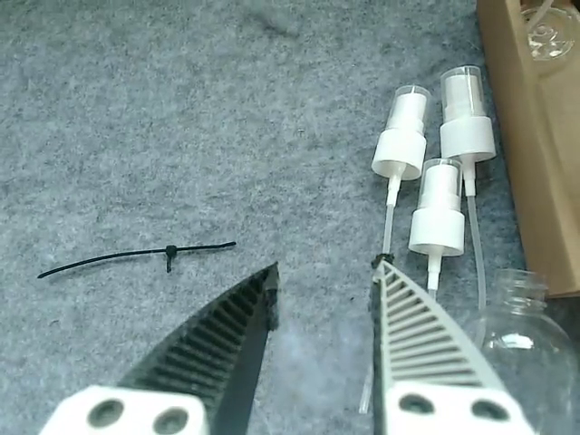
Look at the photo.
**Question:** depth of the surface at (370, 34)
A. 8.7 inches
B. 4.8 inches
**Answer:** A

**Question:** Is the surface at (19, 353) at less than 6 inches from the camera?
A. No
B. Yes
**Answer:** A

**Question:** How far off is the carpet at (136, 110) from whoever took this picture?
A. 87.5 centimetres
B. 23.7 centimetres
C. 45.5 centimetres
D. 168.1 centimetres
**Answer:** B

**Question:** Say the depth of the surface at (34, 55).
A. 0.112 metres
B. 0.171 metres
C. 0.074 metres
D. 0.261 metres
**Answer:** D

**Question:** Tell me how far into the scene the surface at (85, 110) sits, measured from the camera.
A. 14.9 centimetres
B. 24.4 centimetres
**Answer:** B

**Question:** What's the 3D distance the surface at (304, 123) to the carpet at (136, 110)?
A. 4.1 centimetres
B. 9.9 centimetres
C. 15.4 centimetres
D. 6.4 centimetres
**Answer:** B

